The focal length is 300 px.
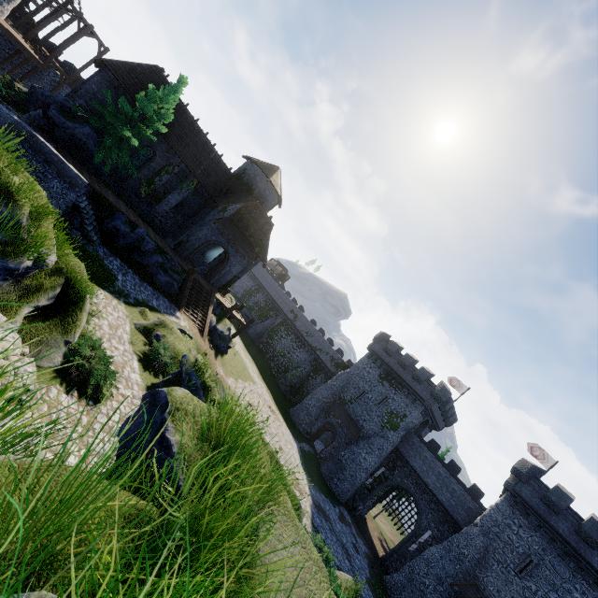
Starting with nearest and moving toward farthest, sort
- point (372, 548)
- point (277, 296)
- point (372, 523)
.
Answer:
point (372, 548) < point (372, 523) < point (277, 296)

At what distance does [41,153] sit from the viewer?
51.3ft

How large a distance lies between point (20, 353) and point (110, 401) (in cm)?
317

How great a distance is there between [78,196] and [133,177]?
9240 mm

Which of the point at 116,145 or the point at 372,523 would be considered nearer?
the point at 116,145

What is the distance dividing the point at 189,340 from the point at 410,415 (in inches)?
1065

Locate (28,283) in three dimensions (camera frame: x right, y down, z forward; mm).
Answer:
(-6778, -386, 7492)

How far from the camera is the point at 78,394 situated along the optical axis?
8.42 m

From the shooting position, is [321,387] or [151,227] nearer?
[151,227]

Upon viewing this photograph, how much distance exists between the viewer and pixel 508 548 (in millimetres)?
25109

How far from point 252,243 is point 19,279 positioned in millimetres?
24118

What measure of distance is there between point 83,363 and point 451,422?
146 ft

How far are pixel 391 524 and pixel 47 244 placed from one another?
72.7 metres

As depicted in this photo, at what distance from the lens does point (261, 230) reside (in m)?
30.5

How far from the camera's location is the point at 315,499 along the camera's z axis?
85.9 ft

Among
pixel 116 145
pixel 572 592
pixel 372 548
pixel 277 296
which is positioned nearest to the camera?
pixel 116 145

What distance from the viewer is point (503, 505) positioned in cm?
2675

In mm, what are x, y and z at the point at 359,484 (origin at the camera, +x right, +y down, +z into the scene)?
(6696, 20606, 33219)

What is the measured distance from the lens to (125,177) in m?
25.6

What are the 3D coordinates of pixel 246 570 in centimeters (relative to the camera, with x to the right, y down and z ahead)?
(-42, 214, 236)

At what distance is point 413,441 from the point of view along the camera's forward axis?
1383 inches

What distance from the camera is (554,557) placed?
23.8 m

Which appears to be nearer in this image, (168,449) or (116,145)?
(168,449)
